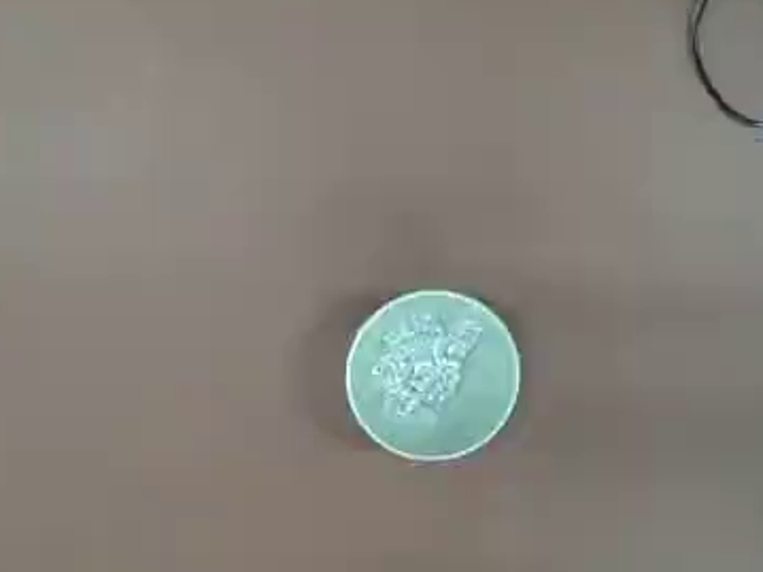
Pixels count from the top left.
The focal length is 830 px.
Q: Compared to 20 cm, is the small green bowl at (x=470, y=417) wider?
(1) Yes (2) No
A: 2
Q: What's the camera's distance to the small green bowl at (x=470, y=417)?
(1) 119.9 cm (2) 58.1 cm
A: 2
